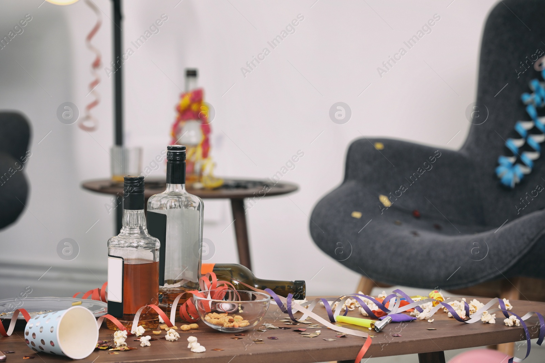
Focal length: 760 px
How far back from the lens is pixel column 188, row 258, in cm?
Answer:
Roughly 129.3 cm.
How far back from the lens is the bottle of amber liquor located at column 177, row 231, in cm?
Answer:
Roughly 128.5 cm.
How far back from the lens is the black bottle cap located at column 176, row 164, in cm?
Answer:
Roughly 126.3 cm.
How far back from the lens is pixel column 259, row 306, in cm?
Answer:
Roughly 119.4 cm.
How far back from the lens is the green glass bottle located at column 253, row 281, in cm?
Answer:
Roughly 136.5 cm.
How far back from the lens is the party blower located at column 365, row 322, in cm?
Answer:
Roughly 124.1 cm.
